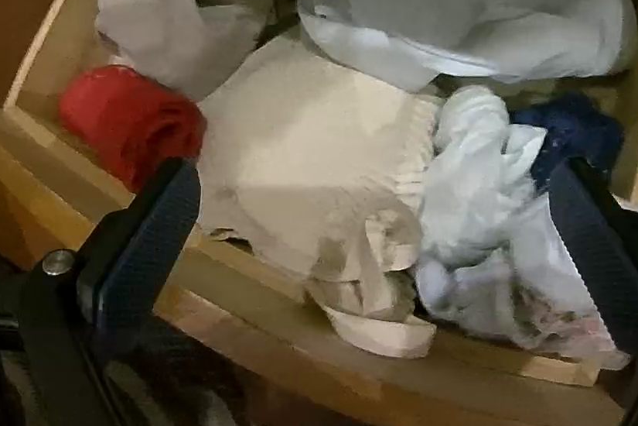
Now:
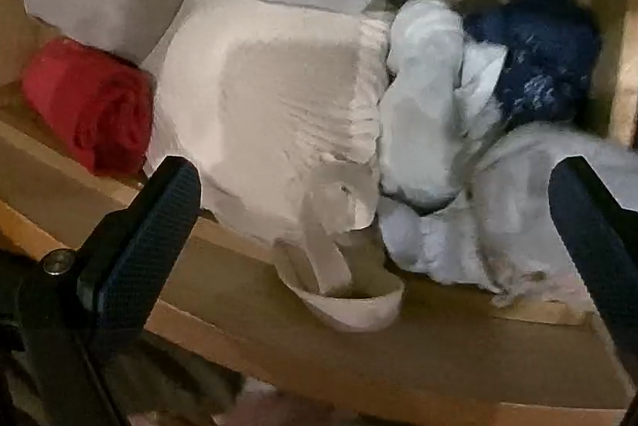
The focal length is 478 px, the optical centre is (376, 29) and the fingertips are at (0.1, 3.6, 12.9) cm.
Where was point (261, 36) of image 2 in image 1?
[323, 96]
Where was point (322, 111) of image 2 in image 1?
[371, 169]
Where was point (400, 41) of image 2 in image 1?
[450, 117]
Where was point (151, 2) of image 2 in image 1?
[219, 49]
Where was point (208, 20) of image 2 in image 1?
[273, 75]
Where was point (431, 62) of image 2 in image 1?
[480, 133]
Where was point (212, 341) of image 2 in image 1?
[251, 349]
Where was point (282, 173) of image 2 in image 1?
[327, 217]
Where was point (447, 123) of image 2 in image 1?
[489, 186]
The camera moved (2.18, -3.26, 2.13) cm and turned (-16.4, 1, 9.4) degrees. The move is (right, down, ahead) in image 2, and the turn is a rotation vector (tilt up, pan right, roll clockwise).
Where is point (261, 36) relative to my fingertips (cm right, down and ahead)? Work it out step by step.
Same point in image 1: (323, 96)
Lens distortion: small
Without the rotation = (323, 96) rotated by (16.4, -1, -9.4) degrees = (315, -33)
Disparity in y = -33 - 36 = -69 px
Pixels from centre = -33 - 29 = -62 px
Depth = (focal length * move down - pixels from centre * move ahead) / disparity = (478 * (-3.26) - (-62) * 2.13) / (-69) = (-1558.28 - (-132.06)) / (-69) = -1426.22 / (-69) = 20.7 cm
Right of the camera = (x - centre x) * depth / focal length = (261 - 376) * 20.7 / 478 = -5.0 cm
Down from the camera = (y - centre y) * depth / focal length = (36 - 29) * 20.7 / 478 = 0.3 cm
From the fingertips = (right, down, depth) - fingertips = (-5.0, 0.3, 20.7) - (0.1, 3.6, 12.9) = (-5.1, -3.3, 7.8) cm
Is that point where the fingertips would close? no
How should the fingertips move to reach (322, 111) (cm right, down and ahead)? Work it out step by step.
Same point in image 1: (371, 169)
Lens distortion: small
Without the rotation = (371, 169) rotated by (16.4, -1, -9.4) degrees = (374, 29)
Disparity in y = 29 - 111 = -82 px
Pixels from centre = 29 - 29 = 0 px
Depth = (focal length * move down - pixels from centre * move ahead) / disparity = (478 * (-3.26) - 0 * 2.13) / (-82) = (-1558.28 - 0) / (-82) = -1558.28 / (-82) = 19.0 cm
Right of the camera = (x - centre x) * depth / focal length = (322 - 376) * 19.0 / 478 = -2.1 cm
Down from the camera = (y - centre y) * depth / focal length = (111 - 29) * 19.0 / 478 = 3.3 cm
From the fingertips = (right, down, depth) - fingertips = (-2.1, 3.3, 19.0) - (0.1, 3.6, 12.9) = (-2.2, -0.3, 6.1) cm
Is that point where the fingertips would close? no
